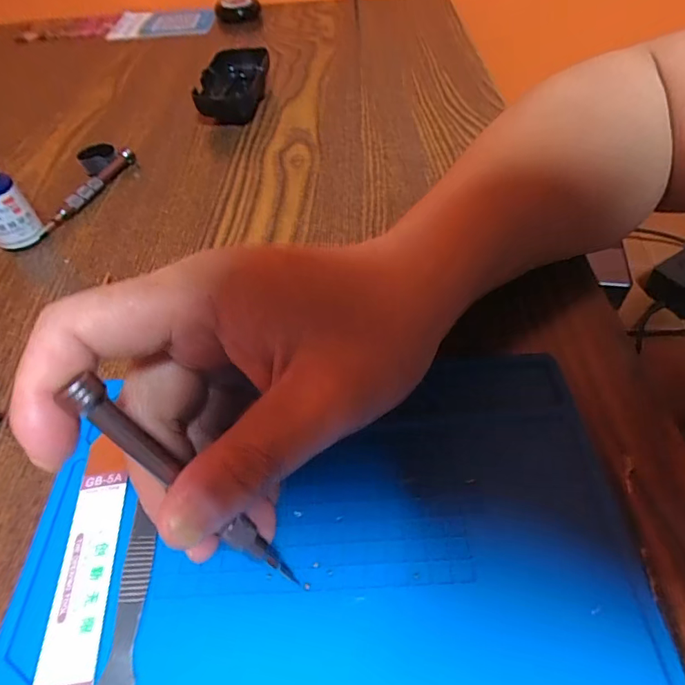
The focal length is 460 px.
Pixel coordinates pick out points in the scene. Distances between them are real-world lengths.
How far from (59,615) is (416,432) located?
0.494ft

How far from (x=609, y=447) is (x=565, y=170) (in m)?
0.132

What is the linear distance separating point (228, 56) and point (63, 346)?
17.20 inches

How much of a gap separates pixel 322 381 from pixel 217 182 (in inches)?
10.43

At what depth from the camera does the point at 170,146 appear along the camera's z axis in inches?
15.53

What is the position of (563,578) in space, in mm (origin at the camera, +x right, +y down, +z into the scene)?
(79, 85, 165)

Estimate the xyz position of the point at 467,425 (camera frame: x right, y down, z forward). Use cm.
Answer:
(5.5, 3.7, 20.4)

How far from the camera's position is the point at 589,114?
236 mm

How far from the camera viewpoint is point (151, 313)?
12.7 centimetres

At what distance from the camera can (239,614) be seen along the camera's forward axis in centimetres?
16.5

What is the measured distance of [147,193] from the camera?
34.7 centimetres

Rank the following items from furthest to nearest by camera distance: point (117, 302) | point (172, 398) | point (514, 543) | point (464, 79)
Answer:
point (464, 79) → point (514, 543) → point (172, 398) → point (117, 302)

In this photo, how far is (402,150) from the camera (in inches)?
14.38

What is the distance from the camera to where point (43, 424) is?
4.76 inches

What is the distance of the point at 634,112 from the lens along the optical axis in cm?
24.2

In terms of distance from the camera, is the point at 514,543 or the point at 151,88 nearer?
the point at 514,543

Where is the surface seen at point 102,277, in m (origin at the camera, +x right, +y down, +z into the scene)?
(-0.150, -0.041, 0.288)

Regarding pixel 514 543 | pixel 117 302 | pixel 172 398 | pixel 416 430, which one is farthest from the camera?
pixel 416 430

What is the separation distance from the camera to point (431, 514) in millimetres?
182

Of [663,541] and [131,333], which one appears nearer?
[131,333]

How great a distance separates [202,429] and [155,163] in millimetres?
295

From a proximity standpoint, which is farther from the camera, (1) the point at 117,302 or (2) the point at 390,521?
(2) the point at 390,521

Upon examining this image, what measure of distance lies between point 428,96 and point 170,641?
1.467ft
